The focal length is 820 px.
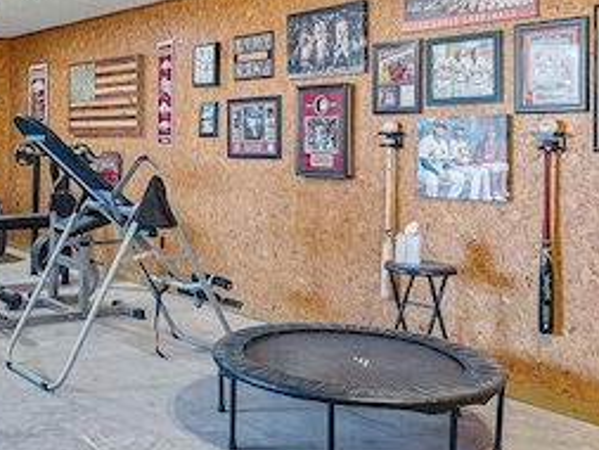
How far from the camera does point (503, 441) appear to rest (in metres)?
3.93

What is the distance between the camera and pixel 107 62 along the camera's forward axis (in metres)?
7.18

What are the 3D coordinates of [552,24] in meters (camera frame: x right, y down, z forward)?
(1.18, -0.98, 4.22)

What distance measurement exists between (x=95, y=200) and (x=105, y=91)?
9.78 feet

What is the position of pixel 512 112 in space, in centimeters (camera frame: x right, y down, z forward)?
(104, -58, 442)

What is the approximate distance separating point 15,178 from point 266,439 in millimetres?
6057

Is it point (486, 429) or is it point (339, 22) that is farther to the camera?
point (339, 22)

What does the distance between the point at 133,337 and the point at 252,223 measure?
1208 mm

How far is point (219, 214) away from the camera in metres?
6.20

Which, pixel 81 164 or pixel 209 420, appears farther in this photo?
pixel 81 164

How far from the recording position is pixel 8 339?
16.5 feet

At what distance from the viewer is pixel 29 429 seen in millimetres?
3600

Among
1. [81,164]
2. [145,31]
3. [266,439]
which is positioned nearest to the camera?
[266,439]

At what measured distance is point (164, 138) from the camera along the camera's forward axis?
6.69m

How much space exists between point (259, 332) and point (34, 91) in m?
5.29

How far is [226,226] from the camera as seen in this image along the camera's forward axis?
6145mm

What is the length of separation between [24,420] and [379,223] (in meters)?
2.36

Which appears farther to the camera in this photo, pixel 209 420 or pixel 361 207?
pixel 361 207

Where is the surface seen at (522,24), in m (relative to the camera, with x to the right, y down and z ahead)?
(1.08, -1.01, 4.34)

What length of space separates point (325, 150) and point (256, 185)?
750mm

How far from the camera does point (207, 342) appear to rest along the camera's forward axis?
530cm

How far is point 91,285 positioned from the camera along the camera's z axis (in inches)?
227

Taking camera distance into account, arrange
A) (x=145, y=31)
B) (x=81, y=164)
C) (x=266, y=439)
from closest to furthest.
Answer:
(x=266, y=439) → (x=81, y=164) → (x=145, y=31)
